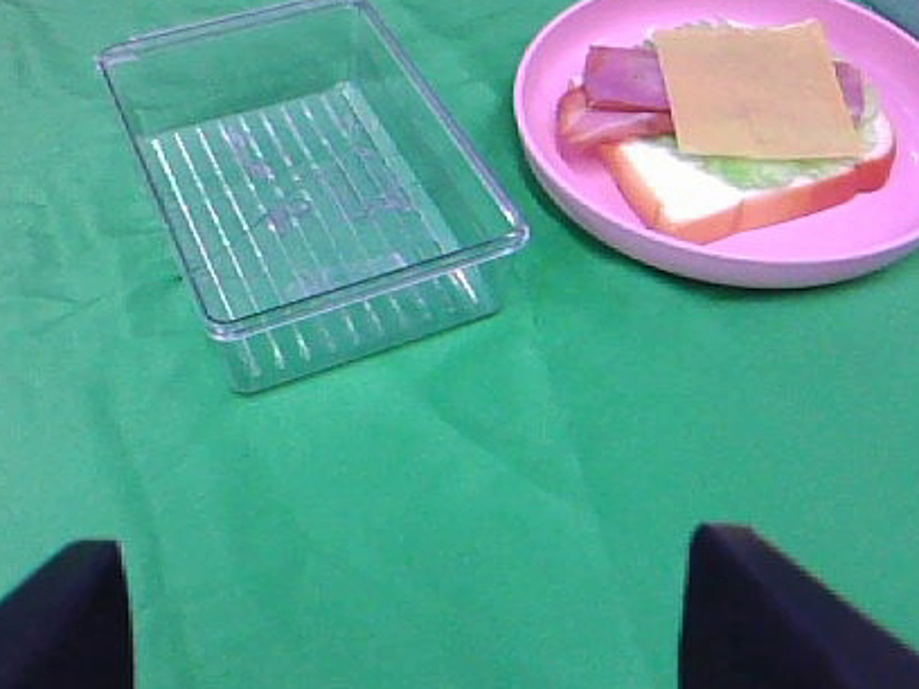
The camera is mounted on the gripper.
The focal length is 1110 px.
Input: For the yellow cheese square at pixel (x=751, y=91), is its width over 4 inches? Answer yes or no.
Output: no
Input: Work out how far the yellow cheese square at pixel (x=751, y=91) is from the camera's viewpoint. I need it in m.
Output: The yellow cheese square at pixel (x=751, y=91) has a depth from the camera of 0.520 meters.
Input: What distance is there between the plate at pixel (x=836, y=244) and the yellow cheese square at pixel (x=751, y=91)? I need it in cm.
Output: In the real scene, the plate at pixel (x=836, y=244) and the yellow cheese square at pixel (x=751, y=91) are separated by 8.3 centimeters, point to point.
